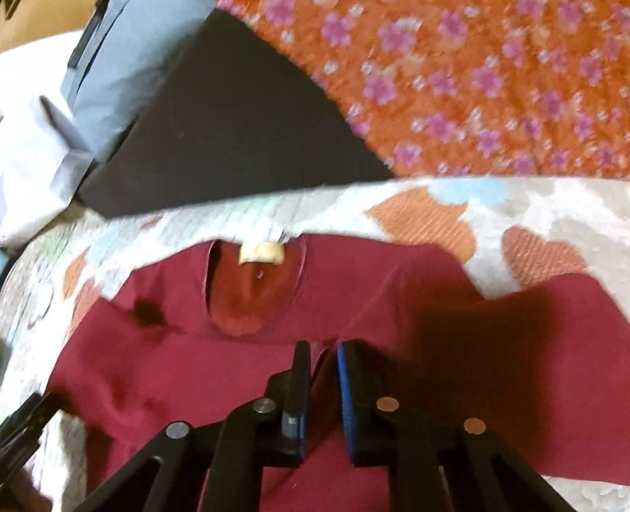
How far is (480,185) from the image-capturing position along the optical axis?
0.25 m

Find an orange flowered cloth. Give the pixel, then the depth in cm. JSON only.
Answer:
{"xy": [499, 68], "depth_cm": 17.9}

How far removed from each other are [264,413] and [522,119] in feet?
1.07

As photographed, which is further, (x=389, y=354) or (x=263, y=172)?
(x=263, y=172)

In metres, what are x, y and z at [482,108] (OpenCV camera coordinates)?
(0.166, -0.151, 0.220)

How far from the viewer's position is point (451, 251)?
20.8 cm

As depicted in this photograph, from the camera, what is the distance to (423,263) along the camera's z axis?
0.19 meters

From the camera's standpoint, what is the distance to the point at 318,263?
226mm

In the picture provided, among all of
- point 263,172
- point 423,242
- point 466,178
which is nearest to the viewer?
point 423,242

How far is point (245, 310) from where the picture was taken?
0.727ft

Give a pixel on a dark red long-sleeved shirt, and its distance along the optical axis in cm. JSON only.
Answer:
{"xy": [142, 378], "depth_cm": 20.2}

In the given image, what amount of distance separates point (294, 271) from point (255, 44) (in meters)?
0.23

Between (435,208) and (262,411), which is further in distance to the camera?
(435,208)

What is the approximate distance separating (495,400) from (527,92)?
27.6cm

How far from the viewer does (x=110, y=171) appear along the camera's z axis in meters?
0.39

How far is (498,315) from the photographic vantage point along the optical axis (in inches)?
5.47

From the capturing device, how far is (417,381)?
12.6cm

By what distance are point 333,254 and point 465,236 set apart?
0.11m

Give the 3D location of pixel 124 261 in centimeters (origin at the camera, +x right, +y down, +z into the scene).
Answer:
(-27.1, 0.3, 33.6)
